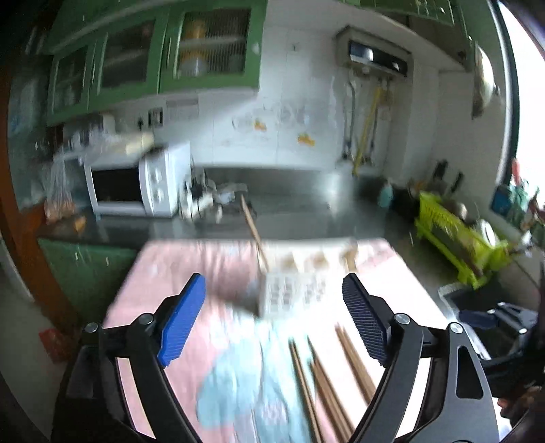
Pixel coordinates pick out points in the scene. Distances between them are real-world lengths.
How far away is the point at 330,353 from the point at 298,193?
85.9cm

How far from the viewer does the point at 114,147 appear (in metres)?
0.619

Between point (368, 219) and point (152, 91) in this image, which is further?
point (368, 219)

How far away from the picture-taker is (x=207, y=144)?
3.189ft

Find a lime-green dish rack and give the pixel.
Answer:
(456,239)

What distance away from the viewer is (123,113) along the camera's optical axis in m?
0.799

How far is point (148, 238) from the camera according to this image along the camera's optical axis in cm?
61.3

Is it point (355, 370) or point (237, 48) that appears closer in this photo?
point (355, 370)

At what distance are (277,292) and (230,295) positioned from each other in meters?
0.143

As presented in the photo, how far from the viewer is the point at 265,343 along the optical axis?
13.17 inches

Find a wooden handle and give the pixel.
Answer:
(252, 228)

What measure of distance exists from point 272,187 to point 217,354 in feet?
2.942

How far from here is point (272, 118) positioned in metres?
0.952

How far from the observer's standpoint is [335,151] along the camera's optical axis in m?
1.060

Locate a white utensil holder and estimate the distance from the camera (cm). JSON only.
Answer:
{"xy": [290, 290], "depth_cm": 34.3}

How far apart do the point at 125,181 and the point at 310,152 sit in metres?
0.885

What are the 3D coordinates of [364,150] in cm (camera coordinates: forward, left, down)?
(104.8, -49.9, -38.8)

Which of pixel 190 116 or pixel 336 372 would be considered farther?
pixel 190 116

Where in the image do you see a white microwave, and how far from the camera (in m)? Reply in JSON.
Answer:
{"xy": [136, 187], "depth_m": 0.667}

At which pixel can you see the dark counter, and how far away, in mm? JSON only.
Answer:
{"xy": [307, 204], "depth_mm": 961}

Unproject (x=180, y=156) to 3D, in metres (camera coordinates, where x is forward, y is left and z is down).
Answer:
(0.761, 0.383, -0.258)

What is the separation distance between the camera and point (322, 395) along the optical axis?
0.796ft
